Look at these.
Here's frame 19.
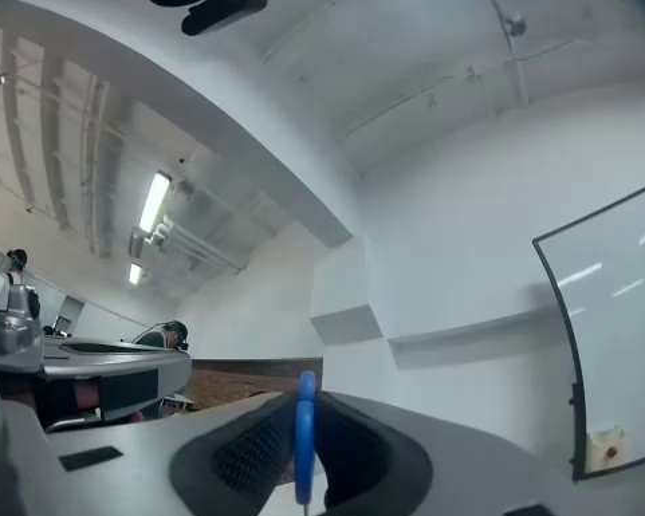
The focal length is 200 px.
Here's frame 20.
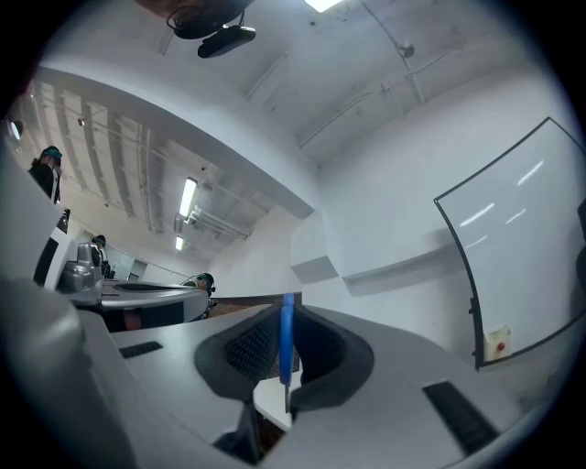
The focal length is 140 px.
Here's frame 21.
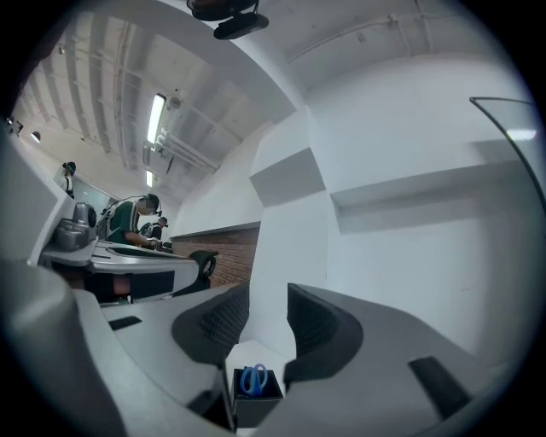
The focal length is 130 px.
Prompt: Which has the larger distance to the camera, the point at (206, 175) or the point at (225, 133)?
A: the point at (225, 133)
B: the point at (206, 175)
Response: B

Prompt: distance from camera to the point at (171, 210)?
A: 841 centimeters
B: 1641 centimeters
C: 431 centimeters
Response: C

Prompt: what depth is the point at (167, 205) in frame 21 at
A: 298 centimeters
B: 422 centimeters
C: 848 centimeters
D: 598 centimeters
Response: B

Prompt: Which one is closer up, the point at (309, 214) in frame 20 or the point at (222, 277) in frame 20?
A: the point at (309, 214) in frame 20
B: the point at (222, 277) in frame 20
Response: A

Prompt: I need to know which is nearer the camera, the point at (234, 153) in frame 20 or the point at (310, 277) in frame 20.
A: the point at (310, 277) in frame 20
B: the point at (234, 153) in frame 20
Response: B

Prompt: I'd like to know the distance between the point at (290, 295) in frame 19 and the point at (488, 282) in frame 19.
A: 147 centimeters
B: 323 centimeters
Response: A

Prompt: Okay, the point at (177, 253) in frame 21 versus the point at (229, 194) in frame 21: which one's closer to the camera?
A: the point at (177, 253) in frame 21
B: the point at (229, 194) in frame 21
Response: B

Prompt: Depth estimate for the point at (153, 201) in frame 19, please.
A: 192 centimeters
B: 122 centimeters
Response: A

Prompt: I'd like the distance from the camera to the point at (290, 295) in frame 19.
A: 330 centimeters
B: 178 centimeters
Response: B

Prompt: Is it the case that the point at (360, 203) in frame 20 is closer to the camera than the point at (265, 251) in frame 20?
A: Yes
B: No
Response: A

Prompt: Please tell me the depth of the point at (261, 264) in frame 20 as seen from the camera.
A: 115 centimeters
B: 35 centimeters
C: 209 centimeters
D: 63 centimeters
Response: C

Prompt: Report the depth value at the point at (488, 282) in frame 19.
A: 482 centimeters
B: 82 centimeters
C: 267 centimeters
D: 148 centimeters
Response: B

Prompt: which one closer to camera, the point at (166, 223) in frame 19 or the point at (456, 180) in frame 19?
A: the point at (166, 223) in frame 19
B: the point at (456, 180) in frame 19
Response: B

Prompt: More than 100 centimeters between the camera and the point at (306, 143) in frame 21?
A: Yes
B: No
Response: B

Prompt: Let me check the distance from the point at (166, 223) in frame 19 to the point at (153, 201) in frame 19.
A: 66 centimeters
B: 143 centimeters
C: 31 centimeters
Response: C

